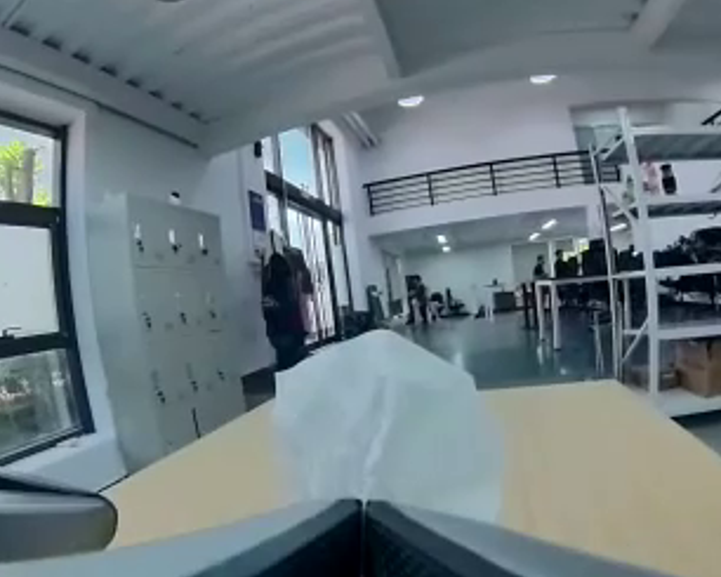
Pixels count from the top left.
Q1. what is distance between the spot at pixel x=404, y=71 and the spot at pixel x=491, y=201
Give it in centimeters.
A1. 243.0 cm

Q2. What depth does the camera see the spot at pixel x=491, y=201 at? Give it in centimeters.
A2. 445.8 cm

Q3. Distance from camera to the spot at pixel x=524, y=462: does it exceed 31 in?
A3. No

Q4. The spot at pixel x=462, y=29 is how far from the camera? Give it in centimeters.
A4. 219.5 cm

